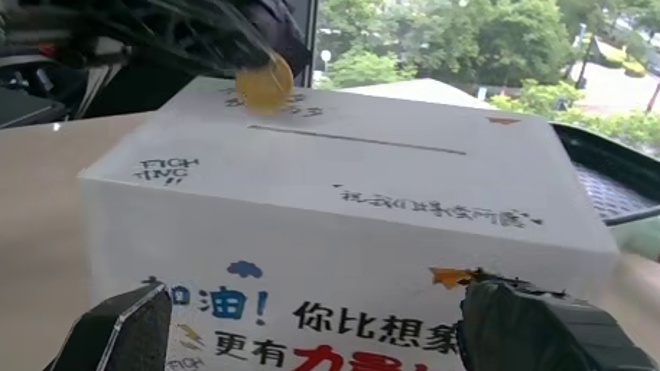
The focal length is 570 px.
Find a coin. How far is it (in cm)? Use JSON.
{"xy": [266, 84], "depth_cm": 23.6}
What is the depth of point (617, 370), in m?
0.067
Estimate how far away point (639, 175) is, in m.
0.423
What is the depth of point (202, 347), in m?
0.208
